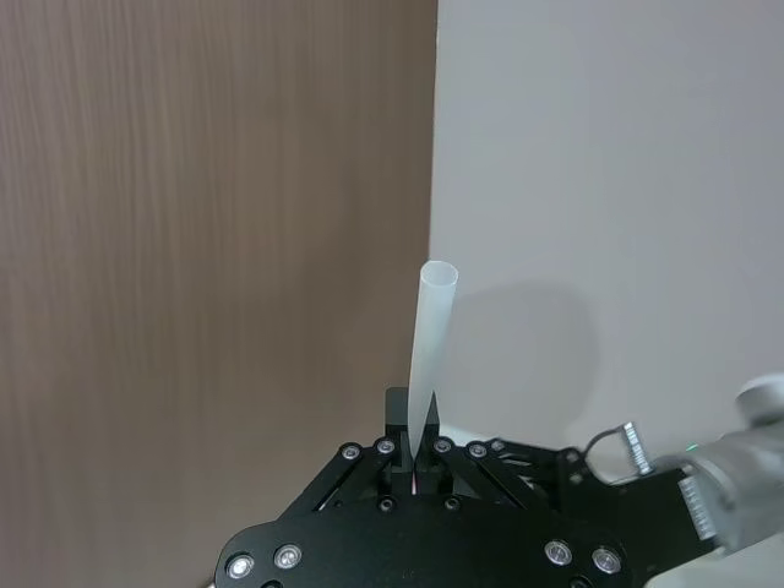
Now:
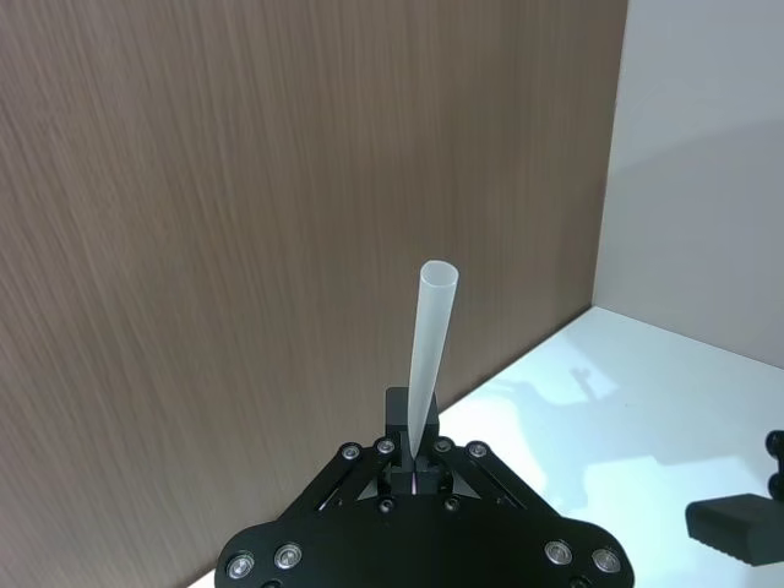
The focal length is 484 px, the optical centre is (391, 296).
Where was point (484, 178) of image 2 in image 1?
[334, 315]
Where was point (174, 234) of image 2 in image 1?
[92, 355]
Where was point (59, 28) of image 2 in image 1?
[37, 208]
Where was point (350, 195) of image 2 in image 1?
[232, 327]
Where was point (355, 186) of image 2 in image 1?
[237, 320]
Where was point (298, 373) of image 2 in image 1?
[178, 477]
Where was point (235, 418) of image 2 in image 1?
[118, 522]
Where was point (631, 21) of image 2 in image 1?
[434, 209]
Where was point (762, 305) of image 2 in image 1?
[539, 409]
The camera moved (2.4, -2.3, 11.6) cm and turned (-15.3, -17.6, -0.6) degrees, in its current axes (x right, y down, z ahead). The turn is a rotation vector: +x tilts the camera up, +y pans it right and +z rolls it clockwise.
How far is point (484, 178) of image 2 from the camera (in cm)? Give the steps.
In image 1: (334, 315)
Lens distortion: small
Without the rotation = (334, 315) rotated by (15.3, 17.6, 0.6) degrees = (486, 182)
Shift in y = 182 − 178 = 4 px, too small to triangulate
Depth ≈ 44.5 cm
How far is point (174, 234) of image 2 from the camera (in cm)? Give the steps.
In image 1: (92, 355)
Lens distortion: small
Without the rotation = (92, 355) rotated by (15.3, 17.6, 0.6) degrees = (269, 223)
Shift in x = 269 − 174 = 95 px
Pixels from centre = 269 − 391 = -122 px
Depth = (focal length × move right − pixels from centre × move ahead) ÷ shift = (484 × 2.4 − (-122) × 11.6) ÷ 95 = (1161.6 − (-1415.2)) ÷ 95 = 2576.8 ÷ 95 = 27.1 cm
